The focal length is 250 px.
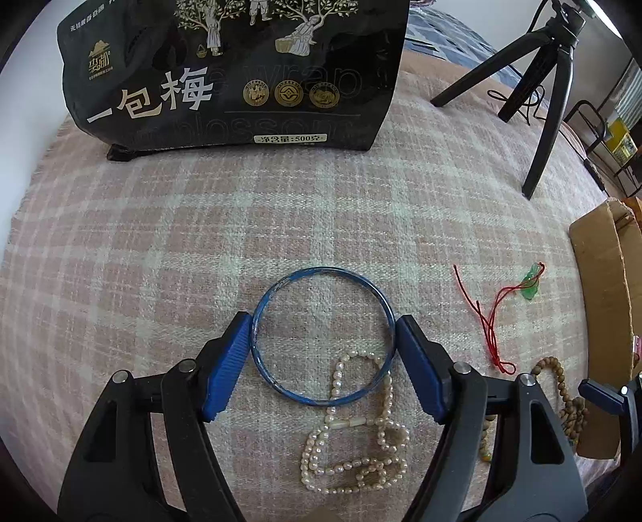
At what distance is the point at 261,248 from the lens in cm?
12.9

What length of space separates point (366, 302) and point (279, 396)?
64mm

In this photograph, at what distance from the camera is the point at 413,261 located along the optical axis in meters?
0.133

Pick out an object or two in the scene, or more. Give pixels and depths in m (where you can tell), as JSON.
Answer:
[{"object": "pink plaid blanket", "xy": [160, 249], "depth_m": 0.124}, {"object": "pearl necklace", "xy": [353, 462]}, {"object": "tripod", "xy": [562, 82]}, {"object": "blue bangle", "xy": [280, 386]}, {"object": "black bag", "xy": [224, 72], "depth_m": 0.106}]

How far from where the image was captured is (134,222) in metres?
0.129

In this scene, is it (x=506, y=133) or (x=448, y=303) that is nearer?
(x=448, y=303)

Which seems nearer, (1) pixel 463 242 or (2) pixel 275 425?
(2) pixel 275 425

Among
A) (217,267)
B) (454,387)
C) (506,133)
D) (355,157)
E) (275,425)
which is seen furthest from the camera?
(506,133)

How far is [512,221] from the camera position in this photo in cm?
15.3

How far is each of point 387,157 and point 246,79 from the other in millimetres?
107

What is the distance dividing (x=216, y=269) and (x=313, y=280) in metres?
0.052

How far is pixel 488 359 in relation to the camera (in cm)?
11.3

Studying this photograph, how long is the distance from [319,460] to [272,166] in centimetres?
17.3

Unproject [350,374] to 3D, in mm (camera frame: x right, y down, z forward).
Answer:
(14, 59, 109)

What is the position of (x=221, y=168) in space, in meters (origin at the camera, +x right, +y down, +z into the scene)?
(-0.067, -0.056, 0.148)

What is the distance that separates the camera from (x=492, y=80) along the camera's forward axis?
0.266 metres

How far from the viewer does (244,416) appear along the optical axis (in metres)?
0.097

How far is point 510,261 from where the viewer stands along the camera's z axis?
5.47 inches
